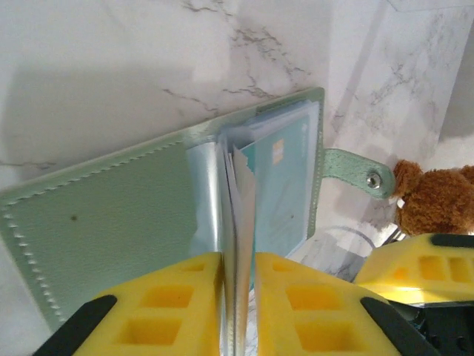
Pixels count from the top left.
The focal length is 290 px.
Say someone nudges the grey-green card holder at (127, 208) straight away from the middle of the picture. Would it slide left or right? Answer: Left.
A time-of-flight sensor at the camera times light round trips. Which gives the shorter round trip: the brown teddy bear at (437, 196) or the teal-blue credit card at (278, 186)? Answer: The teal-blue credit card.
Someone ordered these by distance from the lens, farthest first: the brown teddy bear at (437, 196), then the teal-blue credit card at (278, 186). Is that wrong or correct? Answer: Correct.
To lose sight of the brown teddy bear at (437, 196) as quickly as possible by panning, which way should the camera go, right or left? Answer: Left.
To crop away whatever lies beyond the brown teddy bear at (437, 196), on the side opposite the teal-blue credit card at (278, 186), which edge of the image would you trim, right or left? Answer: Right.
To slide the grey-green card holder at (127, 208) away from the centre of the photo, which side of it should I push, left or right? Answer: Right.
